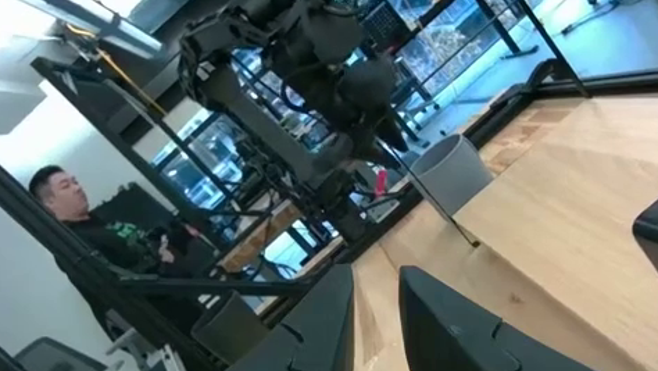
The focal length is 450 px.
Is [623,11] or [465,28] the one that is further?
[465,28]

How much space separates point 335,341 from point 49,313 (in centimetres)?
412.7

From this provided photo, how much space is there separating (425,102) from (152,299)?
3.535 m

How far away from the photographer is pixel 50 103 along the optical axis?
12.503ft

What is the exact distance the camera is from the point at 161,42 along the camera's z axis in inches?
159.85

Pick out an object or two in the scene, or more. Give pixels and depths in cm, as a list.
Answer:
- table (568, 236): 32.7 cm

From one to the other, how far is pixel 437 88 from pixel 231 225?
2.478 metres

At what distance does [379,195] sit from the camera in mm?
805

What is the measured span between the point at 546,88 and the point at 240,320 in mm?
573

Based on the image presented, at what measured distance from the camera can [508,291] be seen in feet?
1.329

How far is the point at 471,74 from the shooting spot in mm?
4012

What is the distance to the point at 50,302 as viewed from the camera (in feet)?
11.404

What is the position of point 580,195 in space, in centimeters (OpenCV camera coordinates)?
(20.3, 0.8, 35.5)

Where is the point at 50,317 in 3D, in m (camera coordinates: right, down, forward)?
(-2.129, 1.012, 3.465)

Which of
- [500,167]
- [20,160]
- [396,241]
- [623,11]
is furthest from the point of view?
[20,160]

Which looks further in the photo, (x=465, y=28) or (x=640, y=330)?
(x=465, y=28)

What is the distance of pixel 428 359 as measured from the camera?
85 mm

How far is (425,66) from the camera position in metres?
3.951
